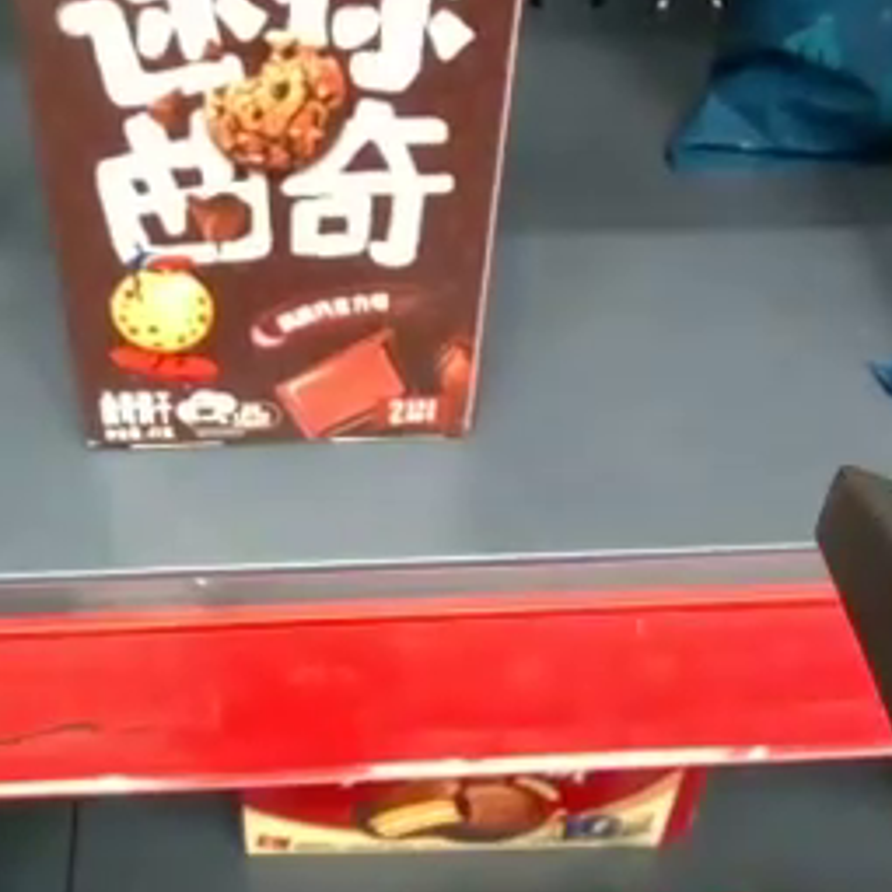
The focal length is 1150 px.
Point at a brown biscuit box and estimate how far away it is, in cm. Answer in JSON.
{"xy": [260, 152], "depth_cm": 23.6}
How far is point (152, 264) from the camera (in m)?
0.250
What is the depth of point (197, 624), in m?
0.238
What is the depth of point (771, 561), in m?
0.251
